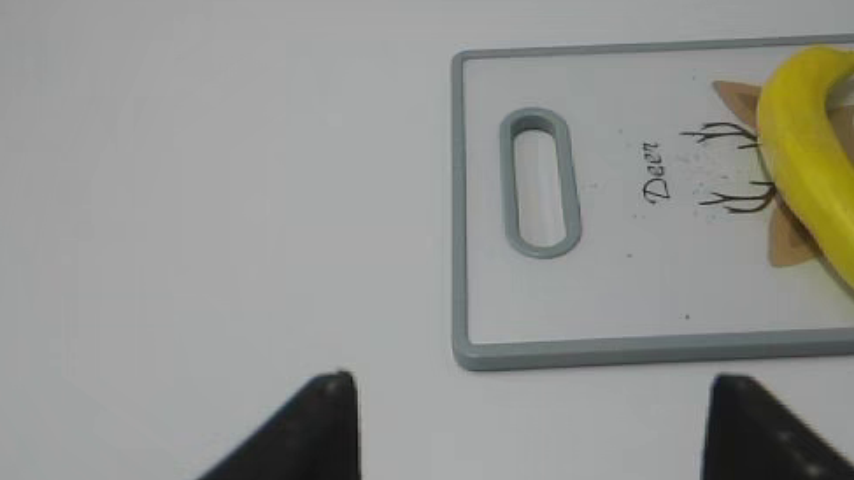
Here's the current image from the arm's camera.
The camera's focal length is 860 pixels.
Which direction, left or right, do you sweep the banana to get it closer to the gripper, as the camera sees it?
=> Left.
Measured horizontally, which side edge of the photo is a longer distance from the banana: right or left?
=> Left.
